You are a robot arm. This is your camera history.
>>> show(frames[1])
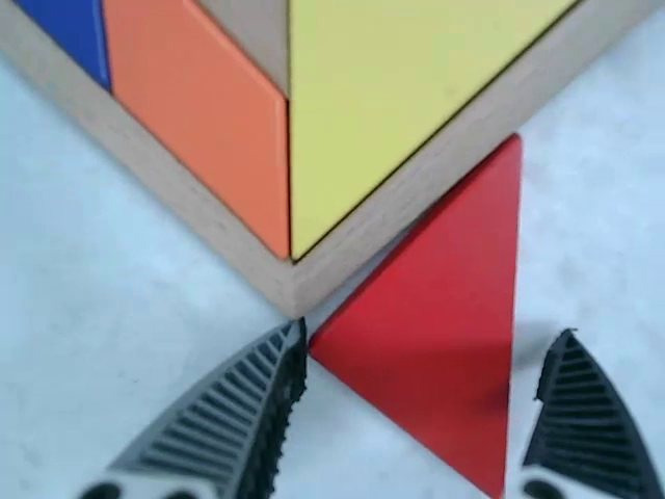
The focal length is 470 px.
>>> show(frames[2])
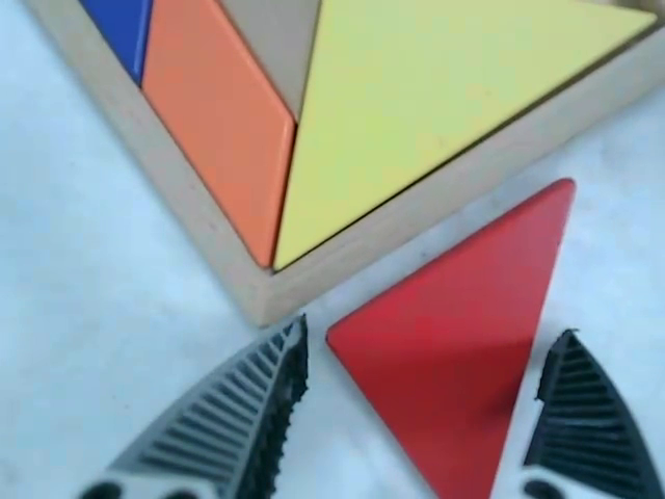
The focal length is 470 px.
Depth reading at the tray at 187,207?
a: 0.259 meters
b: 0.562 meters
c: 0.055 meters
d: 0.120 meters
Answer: d
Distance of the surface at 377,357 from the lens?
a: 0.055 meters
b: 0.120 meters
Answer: b
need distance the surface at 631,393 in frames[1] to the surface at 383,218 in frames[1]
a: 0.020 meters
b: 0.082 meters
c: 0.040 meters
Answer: b
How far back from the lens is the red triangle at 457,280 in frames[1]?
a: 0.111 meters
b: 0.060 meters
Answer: a
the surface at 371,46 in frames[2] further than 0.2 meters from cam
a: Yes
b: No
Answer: b
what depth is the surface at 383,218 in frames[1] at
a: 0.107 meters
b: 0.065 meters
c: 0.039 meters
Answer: a
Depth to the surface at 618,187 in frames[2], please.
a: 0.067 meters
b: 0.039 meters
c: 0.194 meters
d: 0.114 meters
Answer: d
